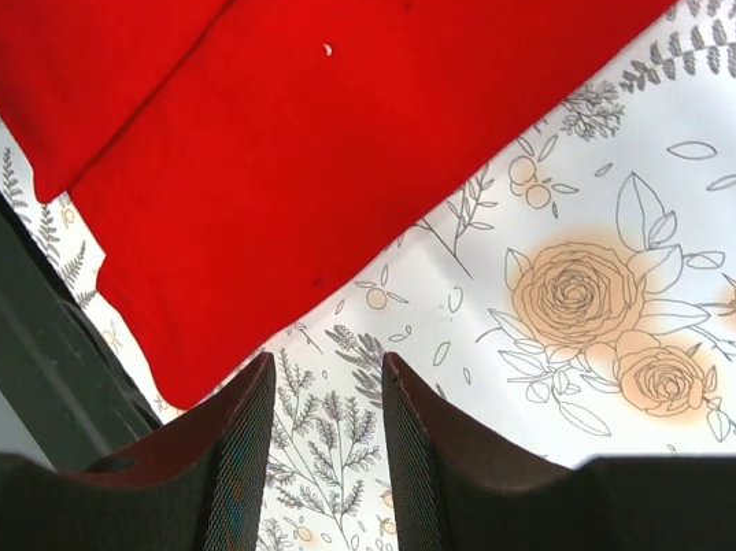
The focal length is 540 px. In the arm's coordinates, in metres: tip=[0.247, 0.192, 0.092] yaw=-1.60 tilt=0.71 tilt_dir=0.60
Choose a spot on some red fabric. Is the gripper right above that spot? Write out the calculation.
Red fabric: at (241, 165)
Going straight down, the gripper lands at: (420, 288)
Offset right in the picture ≈ -0.081 m
Offset up in the picture ≈ 0.046 m
Picture right, in the arm's axes = (cos(yaw), sin(yaw)) = (cos(-1.60), sin(-1.60)) = (-0.029, -1.000)
Picture up, in the arm's axes = (-sin(yaw), cos(yaw)) = (1.000, -0.029)
Move = offset right * picture right + offset up * picture up = -0.081 * (-0.029, -1.000) + 0.046 * (1.000, -0.029) = (0.048, 0.080) m
Goal = tip + move = (0.247, 0.192) + (0.048, 0.080) = (0.295, 0.272) m
Distance to move = sqrt(0.048^2 + 0.080^2) = 0.093 m
Lined up (within 0.02 m)? 0.093 >= 0.02, so no
